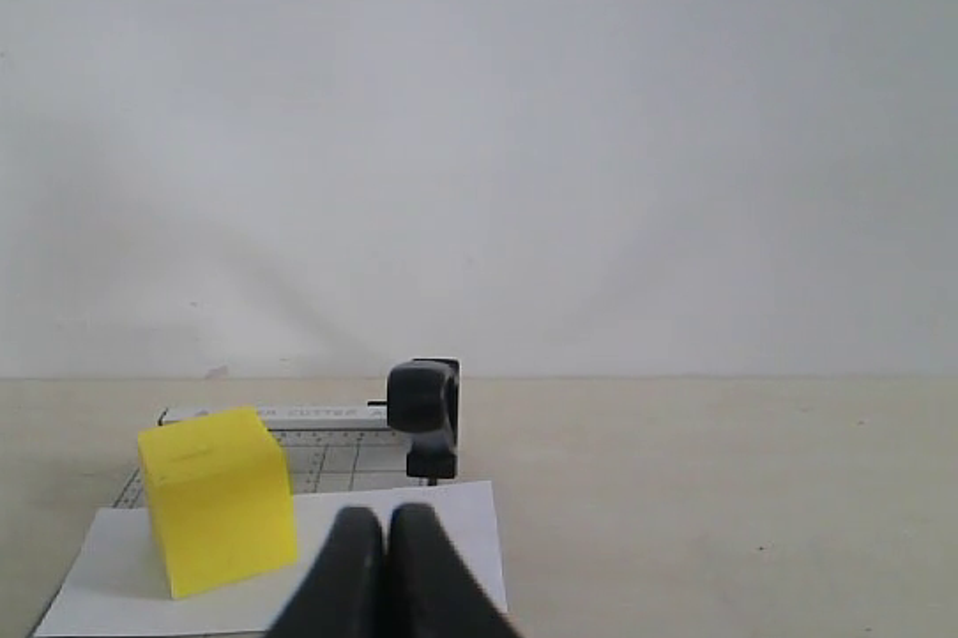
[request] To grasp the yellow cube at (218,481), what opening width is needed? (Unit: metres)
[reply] 0.064 m
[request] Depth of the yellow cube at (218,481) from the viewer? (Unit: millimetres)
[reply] 399 mm
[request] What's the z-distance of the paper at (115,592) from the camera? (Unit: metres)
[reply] 0.415 m
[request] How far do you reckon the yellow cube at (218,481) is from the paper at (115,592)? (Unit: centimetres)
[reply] 7.7 cm
